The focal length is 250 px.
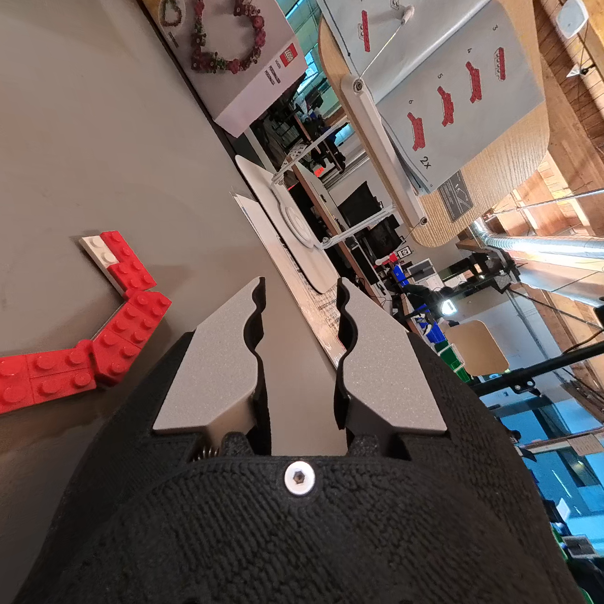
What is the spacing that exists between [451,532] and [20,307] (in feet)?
0.455

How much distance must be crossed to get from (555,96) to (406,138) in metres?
4.732

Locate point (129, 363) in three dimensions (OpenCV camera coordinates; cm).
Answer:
(-6.9, 2.4, 10.1)

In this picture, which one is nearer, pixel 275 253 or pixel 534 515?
pixel 534 515

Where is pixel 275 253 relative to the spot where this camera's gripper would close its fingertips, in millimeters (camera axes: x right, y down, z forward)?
(-31, -43, 146)

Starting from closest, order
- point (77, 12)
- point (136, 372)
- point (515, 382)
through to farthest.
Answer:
1. point (136, 372)
2. point (77, 12)
3. point (515, 382)

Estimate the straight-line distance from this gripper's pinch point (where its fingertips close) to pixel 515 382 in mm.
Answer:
520

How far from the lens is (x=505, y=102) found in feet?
0.993

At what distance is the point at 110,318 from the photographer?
0.110 meters

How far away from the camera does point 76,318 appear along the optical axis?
0.337ft

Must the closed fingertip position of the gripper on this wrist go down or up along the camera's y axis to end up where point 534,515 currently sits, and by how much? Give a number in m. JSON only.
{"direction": "down", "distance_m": 0.054}

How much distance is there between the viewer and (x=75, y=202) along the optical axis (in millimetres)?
126

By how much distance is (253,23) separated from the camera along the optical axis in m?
0.305

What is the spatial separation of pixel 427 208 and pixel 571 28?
357.5 cm

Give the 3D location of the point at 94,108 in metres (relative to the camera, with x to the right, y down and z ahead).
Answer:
(-0.139, -0.130, 0.170)

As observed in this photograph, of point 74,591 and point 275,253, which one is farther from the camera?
point 275,253

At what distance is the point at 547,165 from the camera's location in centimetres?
397.2

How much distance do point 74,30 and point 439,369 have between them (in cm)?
33.5

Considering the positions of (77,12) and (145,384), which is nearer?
(145,384)

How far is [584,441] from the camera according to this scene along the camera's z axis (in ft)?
12.610

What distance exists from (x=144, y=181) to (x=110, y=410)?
0.153 meters

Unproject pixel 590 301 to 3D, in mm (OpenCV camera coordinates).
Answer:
(3552, -10, 3115)

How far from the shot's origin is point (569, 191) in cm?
336.1

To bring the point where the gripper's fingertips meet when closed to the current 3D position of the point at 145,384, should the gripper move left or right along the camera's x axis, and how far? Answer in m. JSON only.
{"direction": "left", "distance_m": 0.045}

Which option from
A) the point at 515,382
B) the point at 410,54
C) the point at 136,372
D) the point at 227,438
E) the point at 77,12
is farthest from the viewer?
the point at 515,382

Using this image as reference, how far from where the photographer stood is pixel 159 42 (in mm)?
326

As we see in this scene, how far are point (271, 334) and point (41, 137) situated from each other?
174 mm
